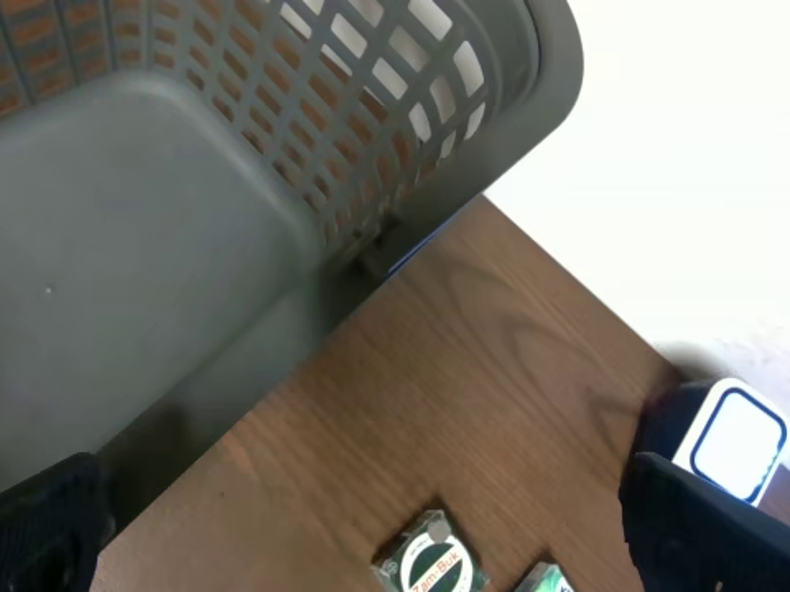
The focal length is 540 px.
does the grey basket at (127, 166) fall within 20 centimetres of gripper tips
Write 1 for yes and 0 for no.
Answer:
0
